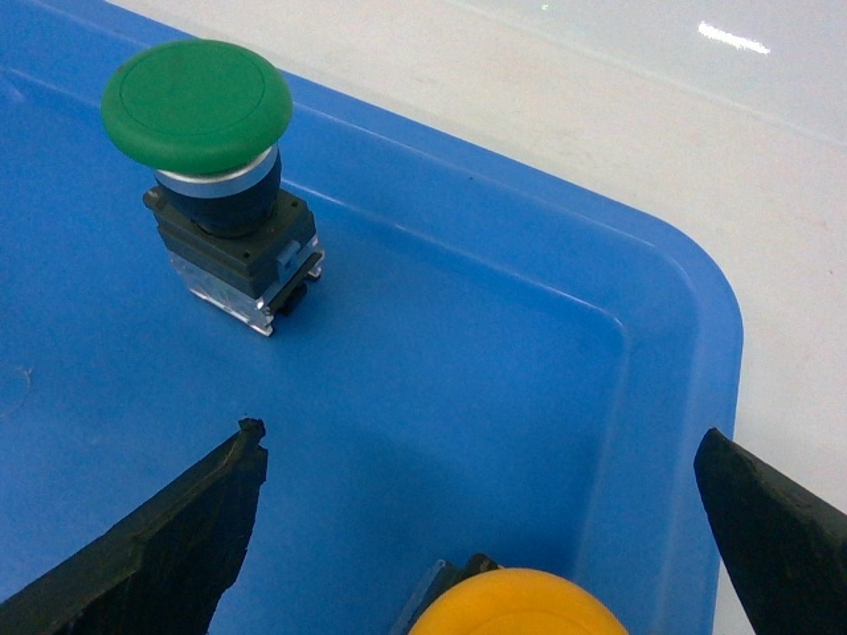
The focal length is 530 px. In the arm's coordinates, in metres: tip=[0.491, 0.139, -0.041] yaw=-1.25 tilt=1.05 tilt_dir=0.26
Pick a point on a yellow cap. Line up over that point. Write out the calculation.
Yellow cap: at (523, 607)
Going straight down, the gripper lands at: (439, 510)
Offset right in the image ≈ 0.004 m
Offset up in the image ≈ -0.028 m
Image right, in the arm's axes = (cos(yaw), sin(yaw)) = (cos(-1.25), sin(-1.25)) = (0.315, -0.949)
Image up, in the arm's axes = (-sin(yaw), cos(yaw)) = (0.949, 0.315)
Move = offset right × image right + offset up × image up = 0.004 × (0.315, -0.949) + (-0.028) × (0.949, 0.315) = (-0.025, -0.013) m
Goal = tip + move = (0.491, 0.139) + (-0.025, -0.013) = (0.466, 0.126) m
Distance to move = √((-0.025)² + (-0.013)²) = 0.028 m
Already lined up (within 0.02 m)? 0.028 ≥ 0.02, so no
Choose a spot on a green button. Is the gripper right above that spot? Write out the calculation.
Green button: at (200, 105)
Going straight down, the gripper lands at: (439, 510)
Offset right in the image ≈ -0.060 m
Offset up in the image ≈ 0.065 m
Image right, in the arm's axes = (cos(yaw), sin(yaw)) = (cos(-1.25), sin(-1.25)) = (0.315, -0.949)
Image up, in the arm's axes = (-sin(yaw), cos(yaw)) = (0.949, 0.315)
Move = offset right × image right + offset up × image up = -0.060 × (0.315, -0.949) + 0.065 × (0.949, 0.315) = (0.043, 0.077) m
Goal = tip + move = (0.491, 0.139) + (0.043, 0.077) = (0.534, 0.216) m
Distance to move = √(0.043² + 0.077²) = 0.088 m
Lined up (within 0.02 m)? 0.088 ≥ 0.02, so no
